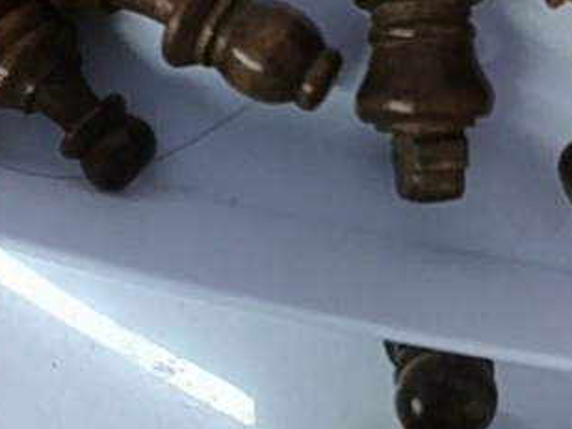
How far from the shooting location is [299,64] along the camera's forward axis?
0.235 ft

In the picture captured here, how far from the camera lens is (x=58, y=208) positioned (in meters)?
0.075

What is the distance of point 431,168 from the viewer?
69 millimetres

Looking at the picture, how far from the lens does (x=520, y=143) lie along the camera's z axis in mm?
77

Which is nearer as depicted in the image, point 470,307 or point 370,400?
point 470,307

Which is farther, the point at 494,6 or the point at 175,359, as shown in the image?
the point at 175,359

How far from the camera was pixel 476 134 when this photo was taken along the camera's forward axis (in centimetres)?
7.8

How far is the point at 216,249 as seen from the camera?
0.227 ft

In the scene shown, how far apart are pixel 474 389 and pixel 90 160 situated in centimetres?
5.5

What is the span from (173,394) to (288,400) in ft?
0.061

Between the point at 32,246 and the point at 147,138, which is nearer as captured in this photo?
the point at 32,246

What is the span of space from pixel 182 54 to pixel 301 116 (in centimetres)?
1.8

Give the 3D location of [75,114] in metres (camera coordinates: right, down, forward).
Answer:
(-0.028, -0.013, 0.081)

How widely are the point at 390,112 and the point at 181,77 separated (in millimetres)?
32

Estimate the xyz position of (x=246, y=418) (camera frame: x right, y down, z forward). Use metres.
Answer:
(-0.007, 0.031, 0.095)

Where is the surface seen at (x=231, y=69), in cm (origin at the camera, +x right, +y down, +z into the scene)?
(-0.7, -1.7, 7.3)

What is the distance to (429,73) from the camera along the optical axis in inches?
2.62

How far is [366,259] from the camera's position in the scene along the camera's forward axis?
7.3cm

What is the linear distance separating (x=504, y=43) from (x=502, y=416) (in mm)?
53

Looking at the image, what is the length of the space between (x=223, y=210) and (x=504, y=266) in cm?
3.7

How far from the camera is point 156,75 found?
0.281 feet
